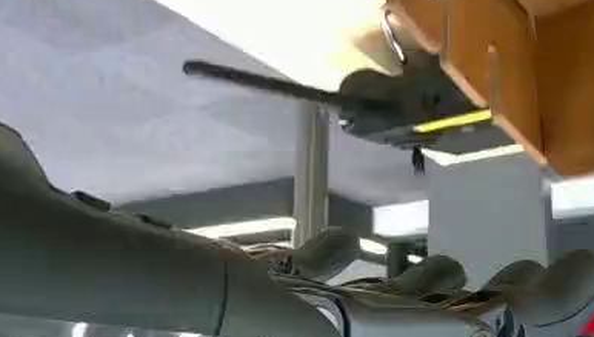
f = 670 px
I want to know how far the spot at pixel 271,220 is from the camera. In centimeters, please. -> about 342.5 cm
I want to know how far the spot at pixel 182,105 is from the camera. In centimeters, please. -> about 256.9 cm
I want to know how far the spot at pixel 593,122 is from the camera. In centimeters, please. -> about 19.8 cm
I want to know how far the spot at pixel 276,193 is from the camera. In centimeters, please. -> about 347.5 cm
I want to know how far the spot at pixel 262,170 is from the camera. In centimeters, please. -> about 321.8 cm
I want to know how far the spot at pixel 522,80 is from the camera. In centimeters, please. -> about 21.3 cm
